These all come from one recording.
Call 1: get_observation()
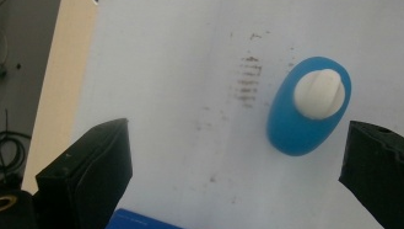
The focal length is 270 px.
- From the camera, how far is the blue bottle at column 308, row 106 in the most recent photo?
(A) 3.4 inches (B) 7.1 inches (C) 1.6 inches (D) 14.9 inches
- B
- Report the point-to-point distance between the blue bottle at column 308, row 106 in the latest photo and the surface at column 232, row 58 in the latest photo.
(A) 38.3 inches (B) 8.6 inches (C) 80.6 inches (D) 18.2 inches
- B
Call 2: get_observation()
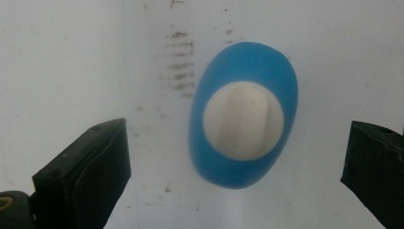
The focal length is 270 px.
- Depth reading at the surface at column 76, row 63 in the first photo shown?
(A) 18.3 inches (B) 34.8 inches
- A
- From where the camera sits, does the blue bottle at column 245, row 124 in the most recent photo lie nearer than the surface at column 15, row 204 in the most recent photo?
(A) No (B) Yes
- A
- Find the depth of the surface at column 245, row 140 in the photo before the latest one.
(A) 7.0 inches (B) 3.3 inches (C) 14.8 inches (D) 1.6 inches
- C
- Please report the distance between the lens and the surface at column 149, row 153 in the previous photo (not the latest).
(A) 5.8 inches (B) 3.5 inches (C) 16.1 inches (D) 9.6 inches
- C
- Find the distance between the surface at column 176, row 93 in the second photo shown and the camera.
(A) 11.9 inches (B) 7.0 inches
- A
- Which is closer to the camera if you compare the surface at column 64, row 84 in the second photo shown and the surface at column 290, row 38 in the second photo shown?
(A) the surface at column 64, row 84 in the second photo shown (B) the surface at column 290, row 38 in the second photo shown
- B
